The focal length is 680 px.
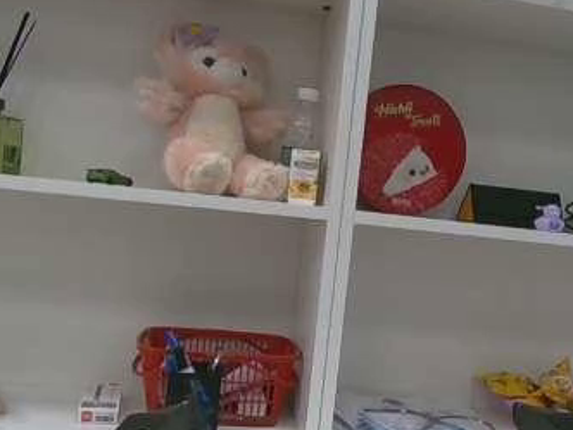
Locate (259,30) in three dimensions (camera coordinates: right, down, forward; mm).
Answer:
(-41, -286, 1074)

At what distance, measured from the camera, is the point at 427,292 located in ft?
3.74

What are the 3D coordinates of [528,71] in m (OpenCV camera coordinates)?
(0.412, -0.243, 1.146)

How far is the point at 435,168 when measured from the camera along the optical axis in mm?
1062

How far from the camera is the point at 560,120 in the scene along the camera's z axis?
1157 millimetres

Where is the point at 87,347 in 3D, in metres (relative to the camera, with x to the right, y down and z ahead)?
(-0.311, 0.209, 1.055)

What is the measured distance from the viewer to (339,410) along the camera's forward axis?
1.00 metres

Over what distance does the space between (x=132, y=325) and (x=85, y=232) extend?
161mm

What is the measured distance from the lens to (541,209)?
1.08m

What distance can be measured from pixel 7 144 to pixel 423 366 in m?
0.75

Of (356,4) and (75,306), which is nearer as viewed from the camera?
(356,4)

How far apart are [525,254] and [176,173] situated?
2.064ft

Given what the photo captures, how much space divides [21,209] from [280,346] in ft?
1.47

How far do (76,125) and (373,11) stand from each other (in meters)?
0.48

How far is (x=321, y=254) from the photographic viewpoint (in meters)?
0.89

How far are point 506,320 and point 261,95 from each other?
574 mm

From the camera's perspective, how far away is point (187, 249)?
1.07 meters

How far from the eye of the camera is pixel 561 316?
117.5 centimetres

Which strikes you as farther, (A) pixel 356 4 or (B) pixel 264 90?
(B) pixel 264 90

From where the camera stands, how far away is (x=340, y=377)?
112.1cm

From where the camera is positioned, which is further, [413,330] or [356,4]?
[413,330]
